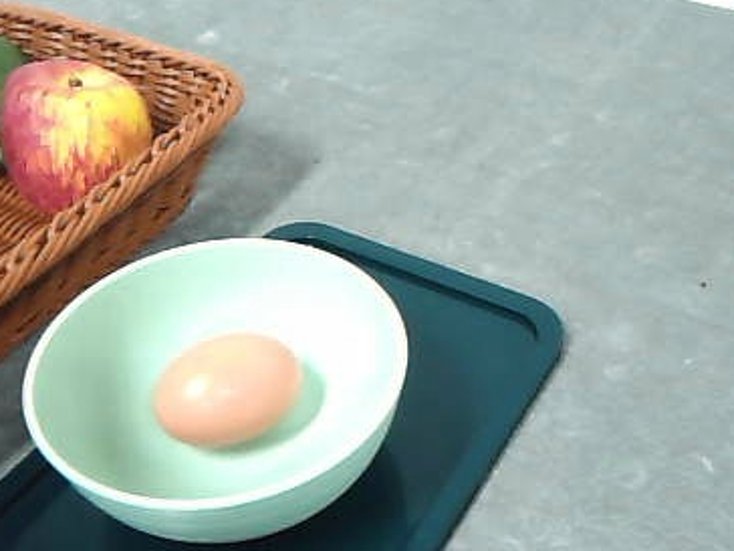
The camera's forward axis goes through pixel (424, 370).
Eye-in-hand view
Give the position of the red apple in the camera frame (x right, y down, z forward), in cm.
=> (-15.9, -11.4, 41.5)
